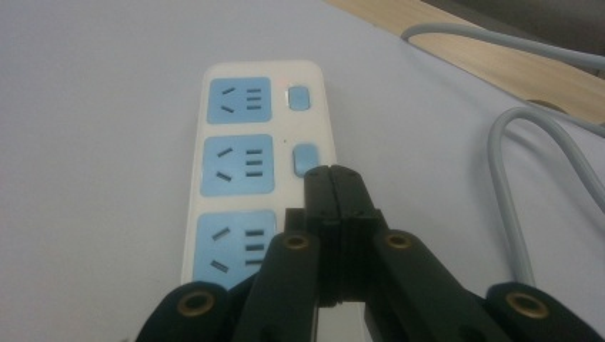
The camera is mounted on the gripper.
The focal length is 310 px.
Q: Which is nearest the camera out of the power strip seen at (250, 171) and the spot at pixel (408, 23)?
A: power strip seen at (250, 171)
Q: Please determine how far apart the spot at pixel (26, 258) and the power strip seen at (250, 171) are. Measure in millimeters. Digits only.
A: 122
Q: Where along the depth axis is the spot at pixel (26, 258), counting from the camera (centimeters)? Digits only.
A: 15.5
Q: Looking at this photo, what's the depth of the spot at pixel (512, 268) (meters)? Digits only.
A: 0.159
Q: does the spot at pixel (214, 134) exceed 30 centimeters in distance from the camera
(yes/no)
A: No.
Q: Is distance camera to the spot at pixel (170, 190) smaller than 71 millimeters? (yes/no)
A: No.
